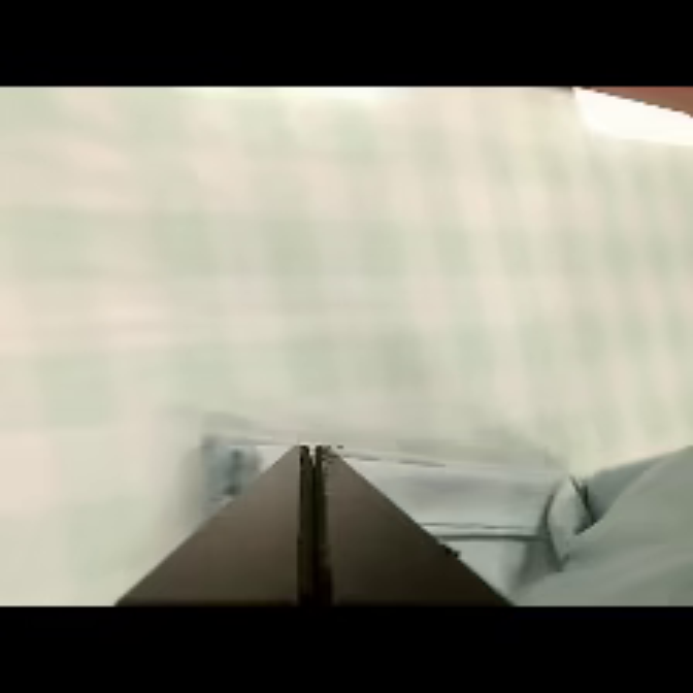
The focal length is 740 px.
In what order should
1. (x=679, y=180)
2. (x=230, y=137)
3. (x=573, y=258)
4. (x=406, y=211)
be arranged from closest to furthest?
(x=230, y=137) → (x=406, y=211) → (x=573, y=258) → (x=679, y=180)

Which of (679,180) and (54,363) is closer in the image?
(54,363)

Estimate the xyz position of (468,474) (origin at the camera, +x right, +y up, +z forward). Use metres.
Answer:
(0.101, -0.081, 0.513)

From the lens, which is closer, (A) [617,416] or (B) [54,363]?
(B) [54,363]

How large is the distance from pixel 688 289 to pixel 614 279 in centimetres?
13.4

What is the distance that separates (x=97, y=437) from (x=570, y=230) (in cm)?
46.0

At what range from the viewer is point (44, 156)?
1.237 ft

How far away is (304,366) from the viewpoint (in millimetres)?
461

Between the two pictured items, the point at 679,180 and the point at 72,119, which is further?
the point at 679,180

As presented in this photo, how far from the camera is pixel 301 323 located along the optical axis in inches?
18.26

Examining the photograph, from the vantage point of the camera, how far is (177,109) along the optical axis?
0.427 meters

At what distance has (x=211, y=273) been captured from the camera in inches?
16.91

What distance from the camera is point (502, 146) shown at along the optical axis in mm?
611

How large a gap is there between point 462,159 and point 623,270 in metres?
0.224

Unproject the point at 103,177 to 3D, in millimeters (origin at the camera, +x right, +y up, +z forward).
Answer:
(-117, 96, 396)

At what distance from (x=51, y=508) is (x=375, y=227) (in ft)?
0.918

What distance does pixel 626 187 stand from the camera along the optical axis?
72.4cm

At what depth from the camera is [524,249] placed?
2.006 ft

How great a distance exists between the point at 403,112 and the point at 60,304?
0.298 meters

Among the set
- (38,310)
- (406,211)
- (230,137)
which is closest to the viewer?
(38,310)

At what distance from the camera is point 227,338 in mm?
431

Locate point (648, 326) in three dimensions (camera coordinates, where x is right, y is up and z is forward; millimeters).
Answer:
(311, 31, 710)

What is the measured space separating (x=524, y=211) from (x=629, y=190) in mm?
177
